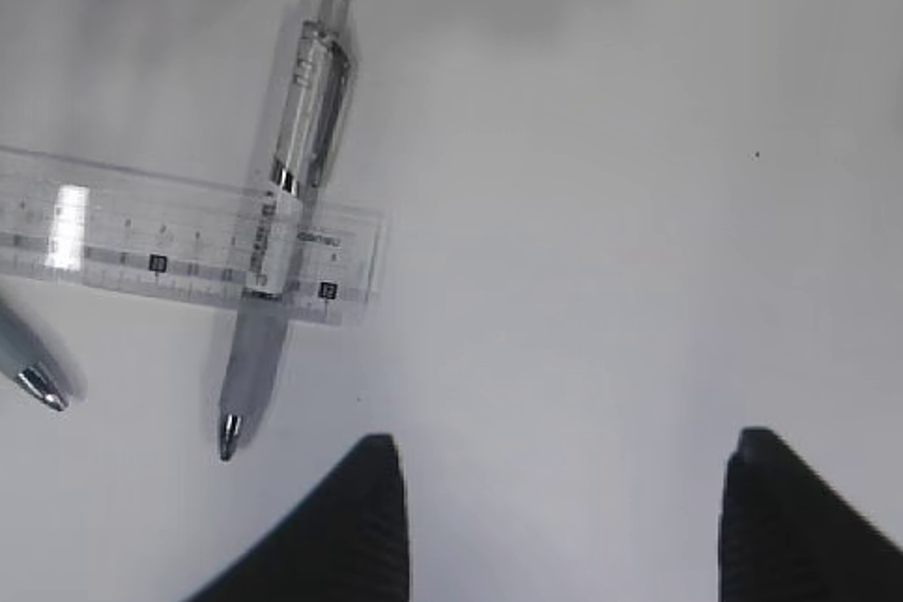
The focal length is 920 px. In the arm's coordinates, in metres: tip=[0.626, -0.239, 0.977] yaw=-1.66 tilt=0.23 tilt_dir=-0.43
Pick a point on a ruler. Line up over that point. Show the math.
Ruler: pixel (57, 217)
Spot straight below the gripper: (506, 227)
Offset right in the picture: about -0.134 m
Offset up in the picture: about 0.006 m
Picture right, in the arm's axes = (cos(yaw), sin(yaw)) = (cos(-1.66), sin(-1.66)) = (-0.089, -0.996)
Picture up, in the arm's axes = (-sin(yaw), cos(yaw)) = (0.996, -0.089)
Move = offset right * picture right + offset up * picture up = -0.134 * (-0.089, -0.996) + 0.006 * (0.996, -0.089) = (0.018, 0.133) m
New position = tip + move = (0.626, -0.239) + (0.018, 0.133) = (0.644, -0.106) m
Length of the move = sqrt(0.018^2 + 0.133^2) = 0.134 m
Already lined up (within 0.02 m)? 0.134 >= 0.02, so no
